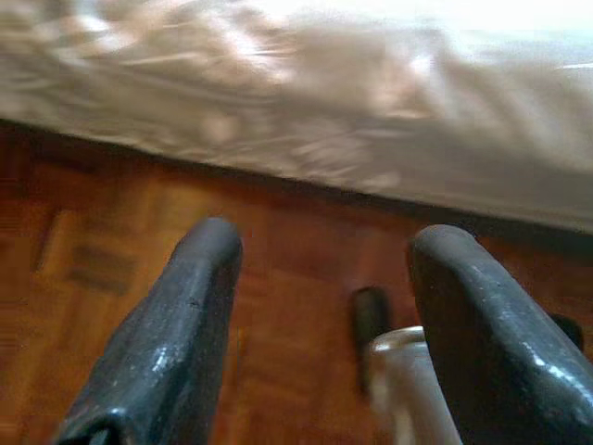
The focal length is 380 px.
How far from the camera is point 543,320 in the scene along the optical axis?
0.204 feet

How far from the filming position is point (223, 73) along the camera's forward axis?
30.9cm

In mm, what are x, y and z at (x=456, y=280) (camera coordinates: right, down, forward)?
(32, 12, 76)

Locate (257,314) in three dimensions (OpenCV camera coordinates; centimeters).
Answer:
(-7.7, 16.8, 69.5)

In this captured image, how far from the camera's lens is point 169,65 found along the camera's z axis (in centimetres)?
31.2

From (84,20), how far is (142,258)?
1.816ft

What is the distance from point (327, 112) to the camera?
12.39 inches

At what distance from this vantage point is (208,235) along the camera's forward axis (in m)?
0.089

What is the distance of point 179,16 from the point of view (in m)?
0.297

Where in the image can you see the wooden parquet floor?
(112,260)

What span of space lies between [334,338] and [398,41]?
525mm

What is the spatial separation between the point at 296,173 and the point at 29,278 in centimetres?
75.5

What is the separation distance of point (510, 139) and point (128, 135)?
371 mm

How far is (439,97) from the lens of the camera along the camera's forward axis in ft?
0.970

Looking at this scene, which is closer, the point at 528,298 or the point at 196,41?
the point at 528,298

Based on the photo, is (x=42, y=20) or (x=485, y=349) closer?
(x=485, y=349)

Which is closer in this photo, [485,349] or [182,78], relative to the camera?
[485,349]

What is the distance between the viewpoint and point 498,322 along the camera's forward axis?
63mm
